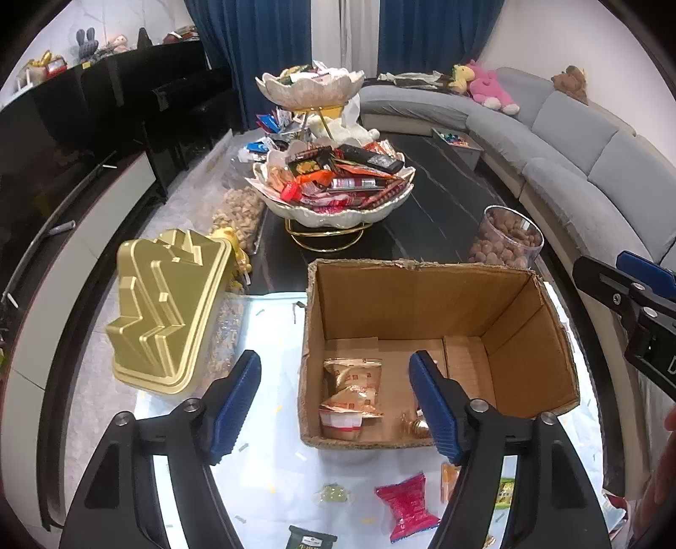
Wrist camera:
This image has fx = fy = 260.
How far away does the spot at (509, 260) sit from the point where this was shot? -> approx. 27.6 cm
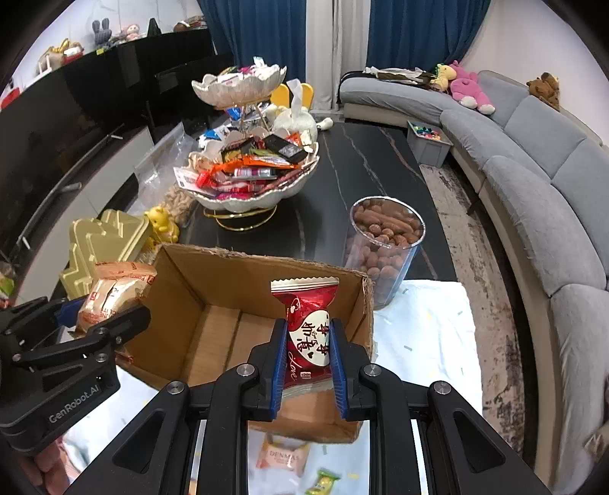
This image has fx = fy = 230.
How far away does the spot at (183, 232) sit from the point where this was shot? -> approx. 45.9 cm
